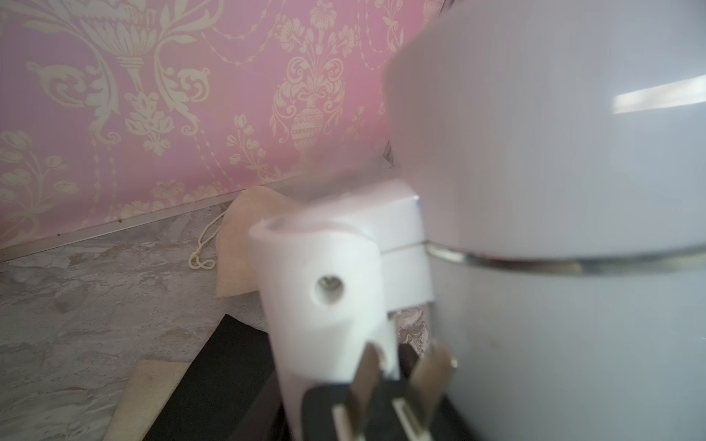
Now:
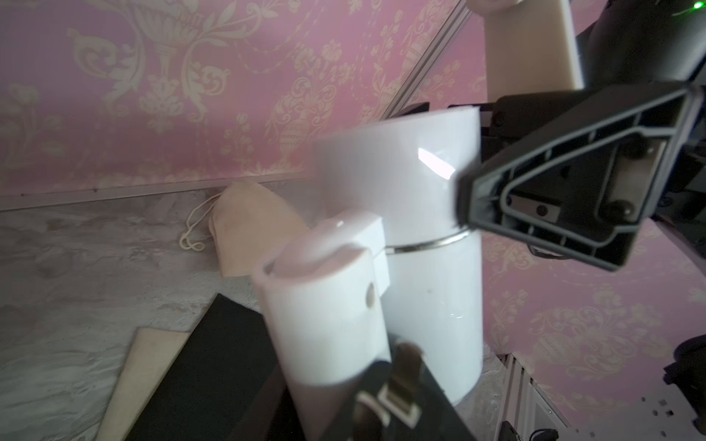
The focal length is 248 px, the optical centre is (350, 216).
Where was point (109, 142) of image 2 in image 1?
[114, 172]
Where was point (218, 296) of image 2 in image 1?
[226, 317]
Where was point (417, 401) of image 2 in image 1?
on the gripper
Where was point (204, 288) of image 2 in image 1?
[212, 309]
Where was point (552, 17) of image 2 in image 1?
out of view
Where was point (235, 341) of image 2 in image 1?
[239, 371]
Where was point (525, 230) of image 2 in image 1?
moved
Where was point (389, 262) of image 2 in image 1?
moved
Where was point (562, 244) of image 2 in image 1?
moved
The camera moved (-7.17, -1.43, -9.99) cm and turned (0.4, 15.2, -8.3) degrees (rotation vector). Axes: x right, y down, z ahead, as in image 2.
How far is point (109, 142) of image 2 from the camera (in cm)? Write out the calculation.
In image 1: (114, 172)
Lens distortion: small
Without the rotation = (114, 172) rotated by (-0.4, -15.2, 8.3) degrees = (-44, 104)
Parallax in x = -44 - 109 = -153 px
Pixels from centre = -44 - 350 = -394 px
Depth = (focal length * move right - pixels from centre * move ahead) / parallax = (248 * (-7.17) - (-394) * (-9.99)) / (-153) = (-1778.16 - 3936.06) / (-153) = -5714.22 / (-153) = 37.3 cm
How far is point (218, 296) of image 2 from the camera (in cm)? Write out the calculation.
In image 1: (226, 317)
Lens distortion: small
Without the rotation = (226, 317) rotated by (-0.4, -15.2, 8.3) degrees = (110, 312)
Parallax in x = 110 - 218 = -108 px
Pixels from centre = 110 - 350 = -240 px
Depth = (focal length * move right - pixels from centre * move ahead) / parallax = (248 * (-7.17) - (-240) * (-9.99)) / (-108) = (-1778.16 - 2397.6) / (-108) = -4175.76 / (-108) = 38.7 cm
